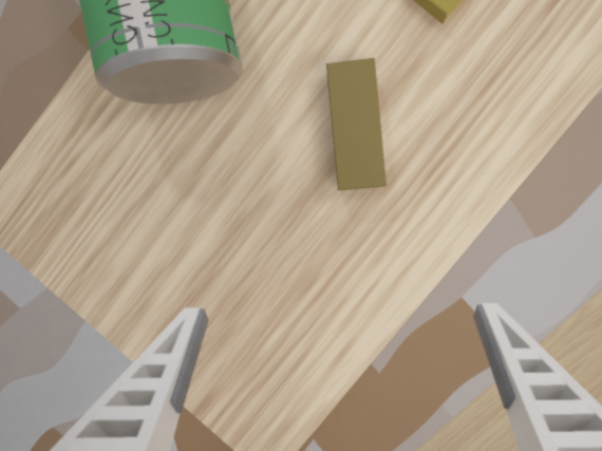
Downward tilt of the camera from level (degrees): 79
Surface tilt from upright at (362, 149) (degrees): 90
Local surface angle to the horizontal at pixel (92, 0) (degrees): 27
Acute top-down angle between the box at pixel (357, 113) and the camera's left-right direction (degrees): 84
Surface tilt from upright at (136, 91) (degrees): 0
